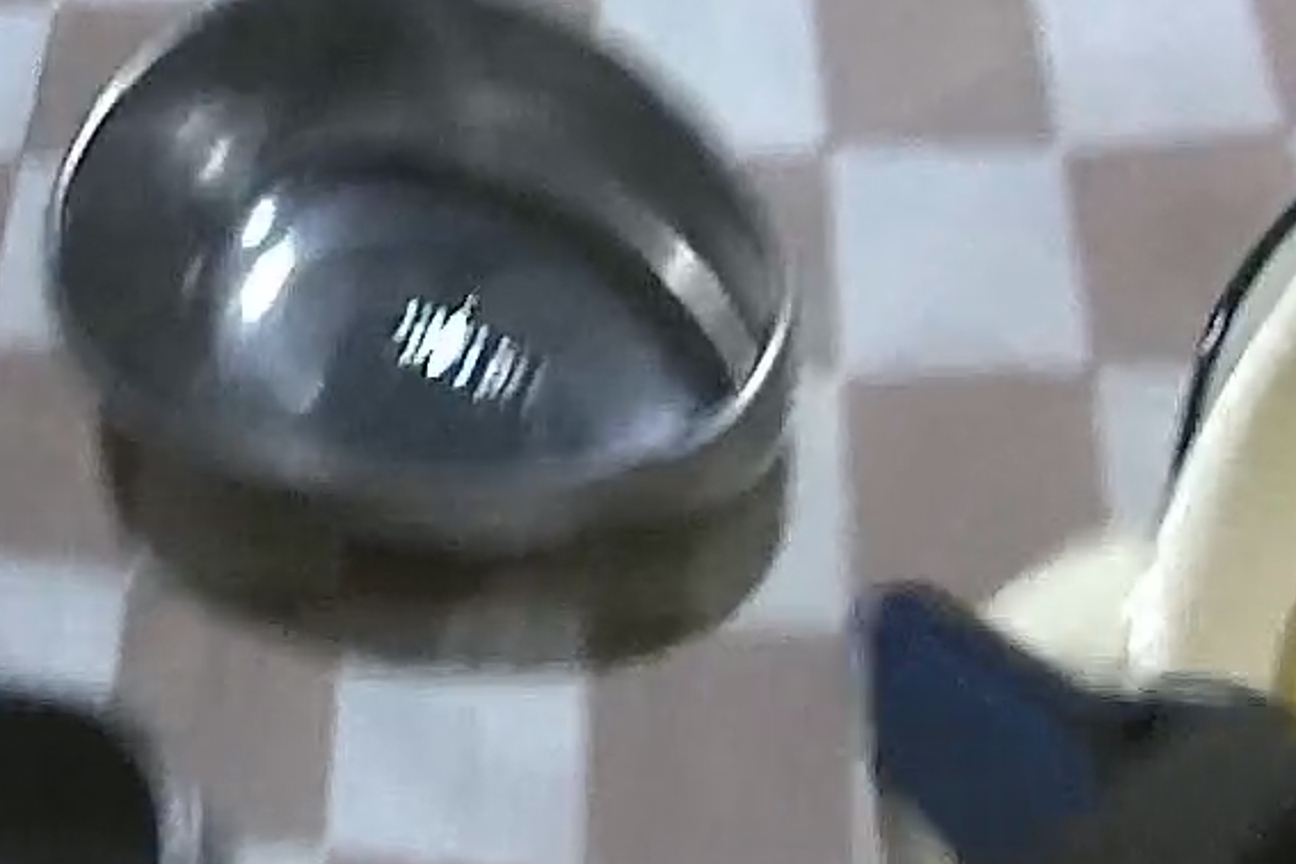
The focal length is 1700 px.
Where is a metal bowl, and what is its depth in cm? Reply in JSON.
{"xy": [387, 252], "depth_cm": 28.0}
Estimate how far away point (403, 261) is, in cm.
27.9
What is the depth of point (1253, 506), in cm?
16.4
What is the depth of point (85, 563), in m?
0.273
